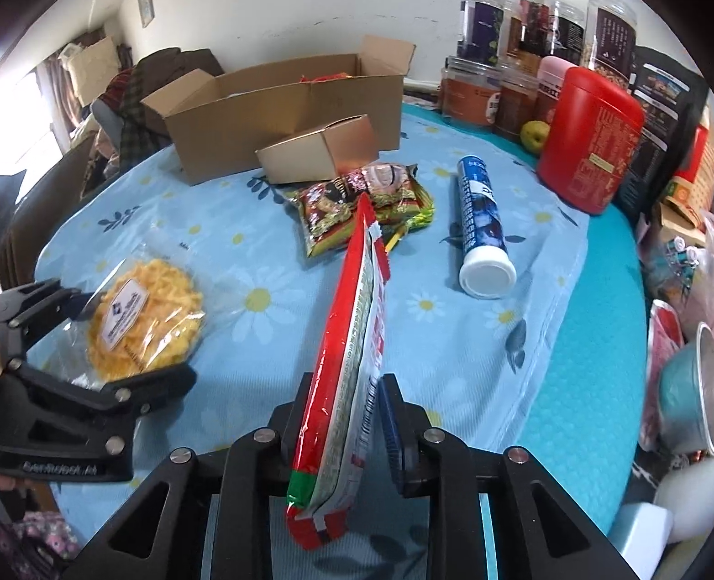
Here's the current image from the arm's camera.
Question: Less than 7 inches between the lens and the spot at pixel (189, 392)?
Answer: Yep.

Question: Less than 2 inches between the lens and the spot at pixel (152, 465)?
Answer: Nope.

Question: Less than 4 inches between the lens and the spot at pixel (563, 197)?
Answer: Nope.

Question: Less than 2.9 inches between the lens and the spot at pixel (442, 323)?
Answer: Nope.

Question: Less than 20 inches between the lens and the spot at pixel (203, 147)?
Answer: Yep.

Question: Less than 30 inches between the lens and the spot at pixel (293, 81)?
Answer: Yep.

